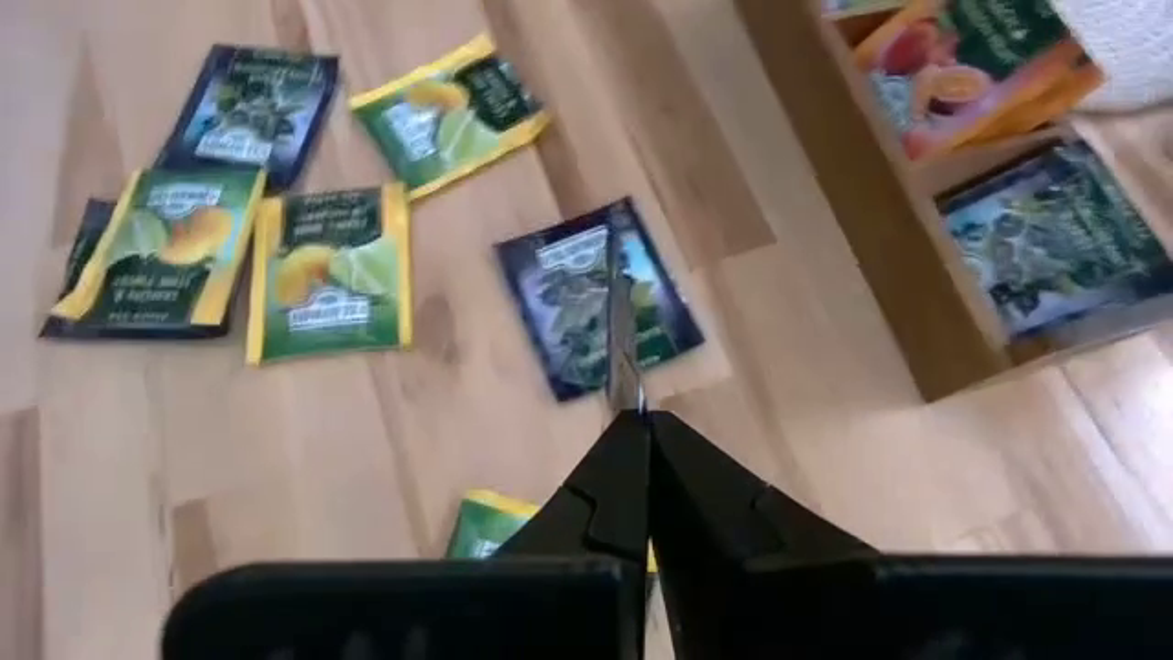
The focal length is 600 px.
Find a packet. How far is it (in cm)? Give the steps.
Location: (449, 116)
Endpoints: (382, 150), (520, 81)
Apparent span = √((520 - 382)² + (150 - 81)²) = 154 px
Real span ≈ 7.3 cm
Depth = focal length · real span / apparent span = 600 · 7.3 / 154 = 28.4 cm
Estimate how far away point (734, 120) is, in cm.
28.8
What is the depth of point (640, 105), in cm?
28.9
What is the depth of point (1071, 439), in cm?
23.8
